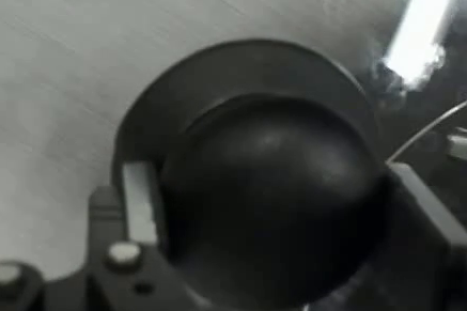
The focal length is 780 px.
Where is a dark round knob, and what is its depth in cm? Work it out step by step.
Location: (271, 172)
Endpoints: (262, 96), (288, 308)
Apparent size = √((288 - 262)² + (308 - 96)²) = 214 px
Actual size ≈ 4.3 cm
Distance from the camera = focal length · actual size / apparent size = 780 · 4.3 / 214 = 15.7 cm
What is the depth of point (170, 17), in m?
0.392
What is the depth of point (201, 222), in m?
0.150
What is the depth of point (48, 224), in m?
0.437
